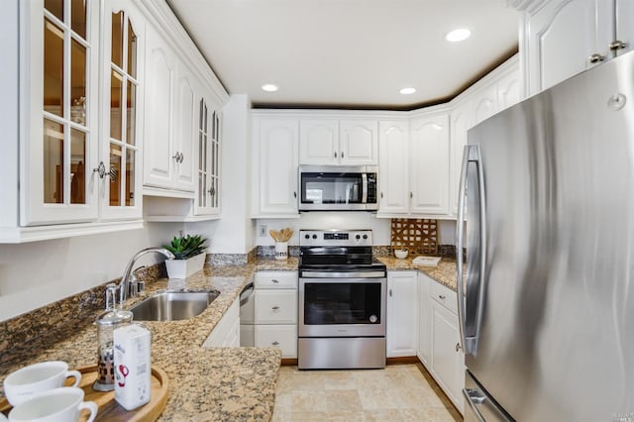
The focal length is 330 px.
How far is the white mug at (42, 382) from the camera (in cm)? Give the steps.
Edges: (4, 395), (79, 372)
True span ≈ 18.2 cm
Span in the image = √((79 − 4)² + (395 − 372)²) = 78 px
Depth = focal length × true span ÷ span in the image = 330 × 18.2 ÷ 78 = 77.0 cm
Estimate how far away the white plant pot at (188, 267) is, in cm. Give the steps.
Edges: (166, 270), (205, 262)
True span ≈ 27.6 cm
Span in the image = √((205 − 166)² + (270 − 262)²) = 40 px
Depth = focal length × true span ÷ span in the image = 330 × 27.6 ÷ 40 = 227.7 cm
